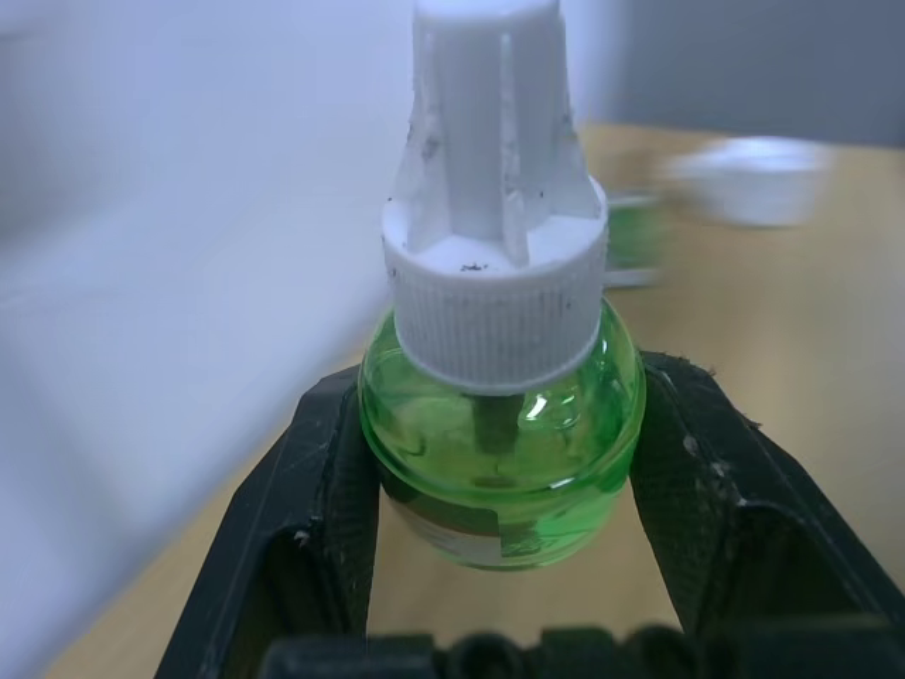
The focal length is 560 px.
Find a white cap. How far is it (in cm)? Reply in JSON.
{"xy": [495, 215], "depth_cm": 6.0}
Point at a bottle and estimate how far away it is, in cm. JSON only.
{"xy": [501, 382], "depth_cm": 6.4}
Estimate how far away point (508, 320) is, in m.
0.060
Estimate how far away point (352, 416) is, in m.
0.076
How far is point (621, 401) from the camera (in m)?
0.074
